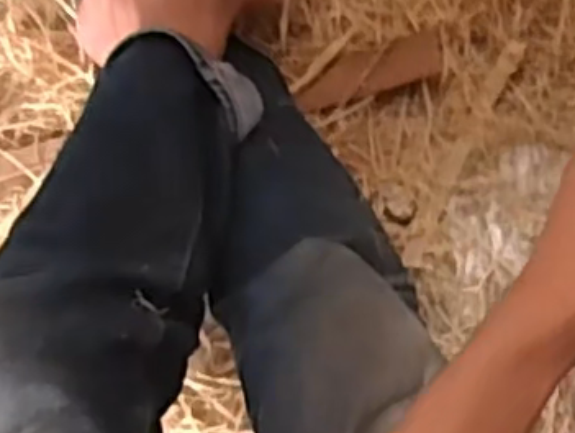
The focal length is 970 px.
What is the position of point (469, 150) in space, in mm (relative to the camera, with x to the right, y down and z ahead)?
(173, -63, 910)

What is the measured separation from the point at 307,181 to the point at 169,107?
11.4 centimetres

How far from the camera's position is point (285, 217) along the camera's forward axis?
704 mm

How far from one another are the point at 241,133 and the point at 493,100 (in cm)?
28.5

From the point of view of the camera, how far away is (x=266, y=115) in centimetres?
80.3

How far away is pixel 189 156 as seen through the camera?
2.318 feet

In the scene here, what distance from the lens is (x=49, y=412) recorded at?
1.689 ft

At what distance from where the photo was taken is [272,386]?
62.4 cm

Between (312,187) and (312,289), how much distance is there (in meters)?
0.12

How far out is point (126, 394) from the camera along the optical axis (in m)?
0.55

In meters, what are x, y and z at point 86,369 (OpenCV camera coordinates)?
(-0.107, 0.083, 0.543)

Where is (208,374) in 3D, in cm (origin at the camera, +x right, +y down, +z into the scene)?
(-6.6, 13.6, 85.3)

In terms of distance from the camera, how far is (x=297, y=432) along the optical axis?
1.943 feet

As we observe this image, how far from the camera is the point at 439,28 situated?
3.026ft

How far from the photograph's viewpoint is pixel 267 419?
2.037 feet
